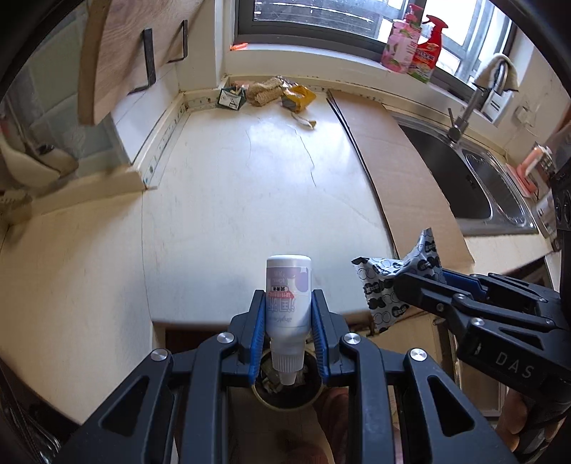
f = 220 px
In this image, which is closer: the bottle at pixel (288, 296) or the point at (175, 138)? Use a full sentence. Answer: Of the bottle at pixel (288, 296) and the point at (175, 138), the shallower in depth is the bottle at pixel (288, 296).
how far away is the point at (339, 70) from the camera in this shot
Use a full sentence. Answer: The distance between the lens and the point at (339, 70) is 44.2 cm.
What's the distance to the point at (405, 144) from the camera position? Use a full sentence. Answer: In camera coordinates, the point at (405, 144) has a depth of 38.9 cm.
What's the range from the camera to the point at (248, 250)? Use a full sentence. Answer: The picture puts the point at (248, 250) at a depth of 23.7 cm.
